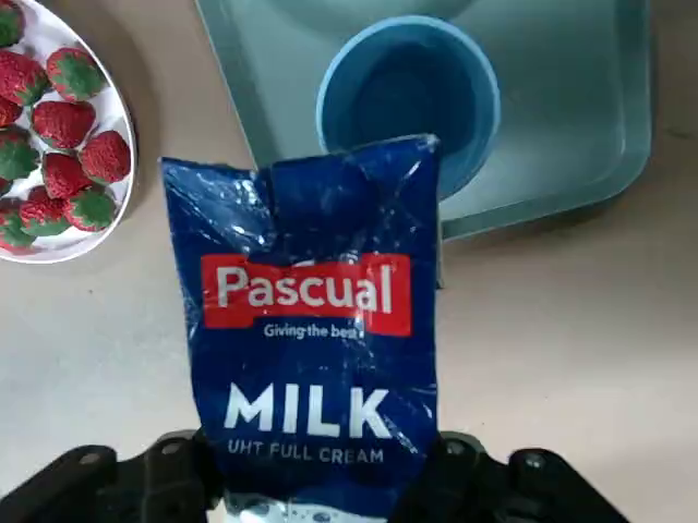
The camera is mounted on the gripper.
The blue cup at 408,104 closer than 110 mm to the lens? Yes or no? no
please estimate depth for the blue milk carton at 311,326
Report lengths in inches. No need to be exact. Somewhere near 4 in.
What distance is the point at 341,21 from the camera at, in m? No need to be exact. About 0.26 m.
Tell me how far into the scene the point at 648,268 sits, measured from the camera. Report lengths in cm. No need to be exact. Roughly 31 cm.
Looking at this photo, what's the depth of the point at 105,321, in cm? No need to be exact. The point at 105,321 sits about 36 cm away.
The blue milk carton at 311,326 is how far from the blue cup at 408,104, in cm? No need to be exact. They're about 21 cm apart.
